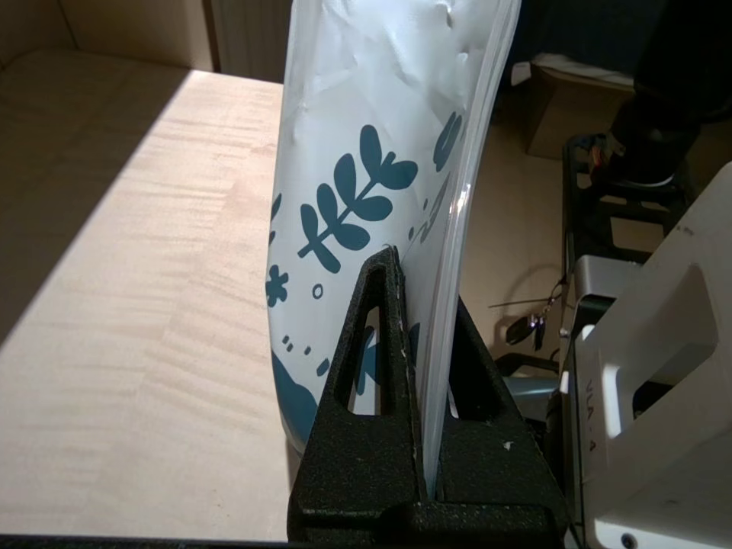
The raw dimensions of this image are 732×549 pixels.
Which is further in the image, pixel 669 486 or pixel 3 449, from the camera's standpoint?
pixel 669 486

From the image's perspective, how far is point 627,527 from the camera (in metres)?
0.364

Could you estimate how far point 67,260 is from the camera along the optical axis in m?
0.301

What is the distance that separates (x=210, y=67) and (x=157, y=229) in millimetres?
186

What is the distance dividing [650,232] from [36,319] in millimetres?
593

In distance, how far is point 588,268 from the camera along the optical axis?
1.673 ft

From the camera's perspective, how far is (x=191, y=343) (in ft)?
0.899

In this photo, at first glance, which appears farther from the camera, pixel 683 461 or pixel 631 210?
pixel 631 210

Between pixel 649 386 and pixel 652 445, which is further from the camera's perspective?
pixel 649 386

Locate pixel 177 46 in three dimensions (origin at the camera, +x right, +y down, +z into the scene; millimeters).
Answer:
(-160, -194, 420)

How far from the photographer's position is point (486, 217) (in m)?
1.444

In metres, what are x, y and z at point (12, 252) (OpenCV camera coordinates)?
(-0.218, -0.013, 0.300)

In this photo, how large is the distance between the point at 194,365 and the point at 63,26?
347 millimetres

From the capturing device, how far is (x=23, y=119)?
0.376m

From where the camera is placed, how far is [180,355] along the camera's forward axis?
10.58 inches

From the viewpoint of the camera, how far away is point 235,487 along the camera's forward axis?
231 mm

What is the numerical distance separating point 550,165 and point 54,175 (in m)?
1.531

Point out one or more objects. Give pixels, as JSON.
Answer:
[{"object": "bag", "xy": [372, 152]}]
